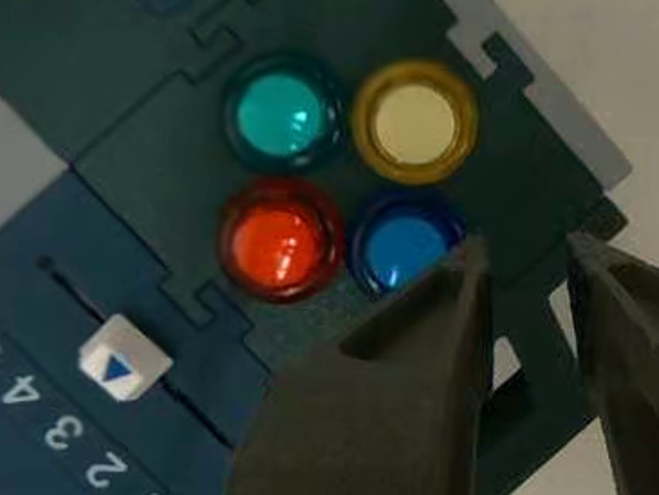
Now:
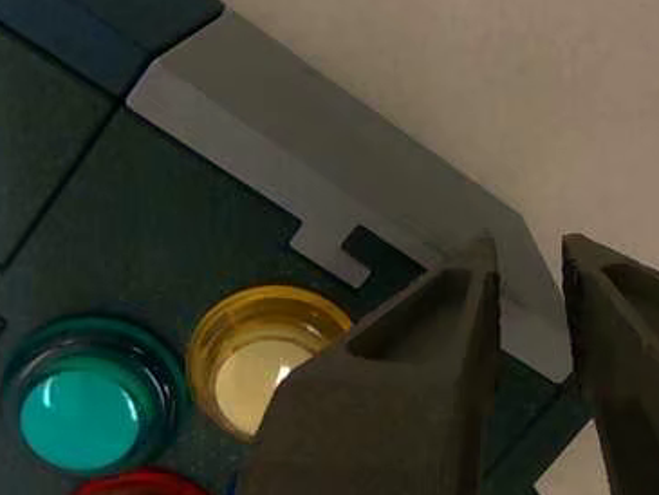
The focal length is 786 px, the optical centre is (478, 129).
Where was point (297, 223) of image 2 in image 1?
[453, 19]
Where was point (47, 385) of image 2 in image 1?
[267, 81]
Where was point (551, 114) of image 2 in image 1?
[607, 69]
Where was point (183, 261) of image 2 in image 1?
[372, 28]
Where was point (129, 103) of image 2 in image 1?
out of view
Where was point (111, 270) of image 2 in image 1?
[322, 22]
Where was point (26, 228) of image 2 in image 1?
out of view
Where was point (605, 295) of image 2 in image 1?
on the gripper
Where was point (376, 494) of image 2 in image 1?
on the gripper
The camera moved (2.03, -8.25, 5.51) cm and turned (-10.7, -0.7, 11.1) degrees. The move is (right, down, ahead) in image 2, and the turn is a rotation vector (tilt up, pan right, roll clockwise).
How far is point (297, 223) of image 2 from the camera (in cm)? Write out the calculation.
Same point in image 1: (453, 19)
Lens distortion: small
Corrected for the turn = (453, 19) rotated by (10.7, 0.7, -11.1) degrees = (425, -129)
Parallax in y = -129 - 223 = -352 px
Pixels from centre = -129 - 129 = -258 px
Depth = (focal length * move down - pixels from centre * move ahead) / parallax = (786 * (-8.25) - (-258) * 5.51) / (-352) = (-6484.5 - (-1421.58)) / (-352) = -5062.92 / (-352) = 14.4 cm
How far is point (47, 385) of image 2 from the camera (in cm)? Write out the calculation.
Same point in image 1: (267, 81)
Lens distortion: small
Corrected for the turn = (267, 81) rotated by (10.7, 0.7, -11.1) degrees = (252, -26)
Parallax in y = -26 - 385 = -411 px
Pixels from centre = -26 - 129 = -155 px
Depth = (focal length * move down - pixels from centre * move ahead) / parallax = (786 * (-8.25) - (-155) * 5.51) / (-411) = (-6484.5 - (-854.05)) / (-411) = -5630.45 / (-411) = 13.7 cm
